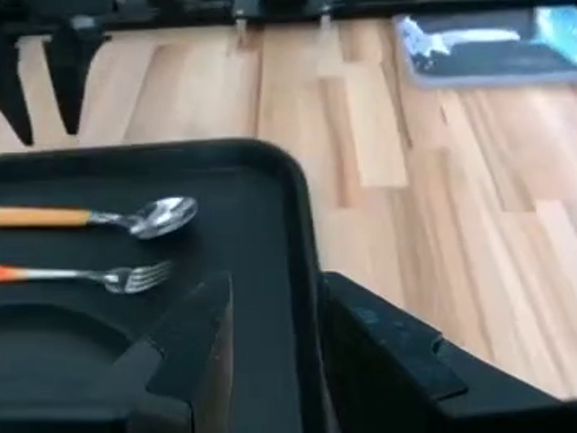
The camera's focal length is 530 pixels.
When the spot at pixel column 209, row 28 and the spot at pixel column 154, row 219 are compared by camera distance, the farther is the spot at pixel column 209, row 28.
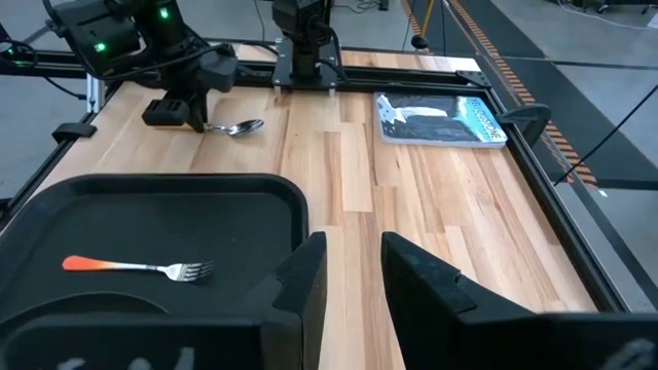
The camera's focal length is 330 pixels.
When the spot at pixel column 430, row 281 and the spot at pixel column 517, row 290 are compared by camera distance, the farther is the spot at pixel column 517, row 290.
